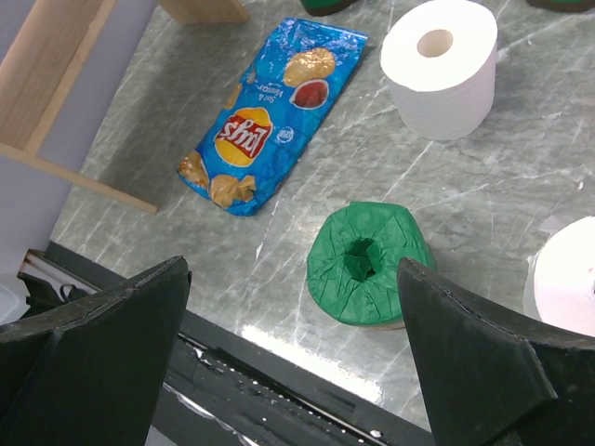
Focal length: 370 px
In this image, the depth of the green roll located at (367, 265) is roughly 34cm.
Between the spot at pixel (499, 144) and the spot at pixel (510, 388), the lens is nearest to the spot at pixel (510, 388).
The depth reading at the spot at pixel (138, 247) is 61cm.
